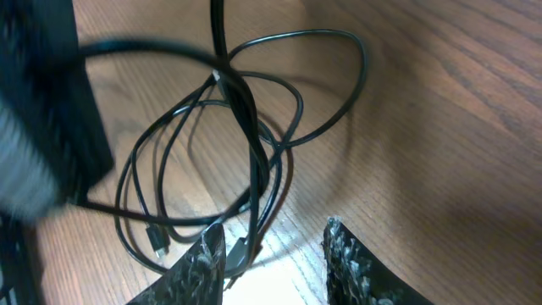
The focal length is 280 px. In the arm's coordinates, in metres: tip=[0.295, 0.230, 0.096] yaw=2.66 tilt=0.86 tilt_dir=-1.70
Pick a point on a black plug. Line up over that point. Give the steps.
Black plug: pixel (158, 242)
Where the gripper would land: (324, 254)
Error right in the image ≈ -0.143 m
Error up in the image ≈ 0.009 m
Image right, in the arm's axes = (cos(yaw), sin(yaw)) = (cos(2.66), sin(2.66)) = (-0.886, 0.463)
Image up, in the arm's axes = (-sin(yaw), cos(yaw)) = (-0.463, -0.886)
Move = error right · image right + error up · image up = -0.143 · (-0.886, 0.463) + 0.009 · (-0.463, -0.886) = (0.123, -0.074) m
New position = tip + move = (0.295, 0.230) + (0.123, -0.074) = (0.418, 0.156) m
Distance to move = √(0.123² + (-0.074)²) = 0.144 m
Lined up to begin with (within 0.02 m)? 0.144 ≥ 0.02, so no
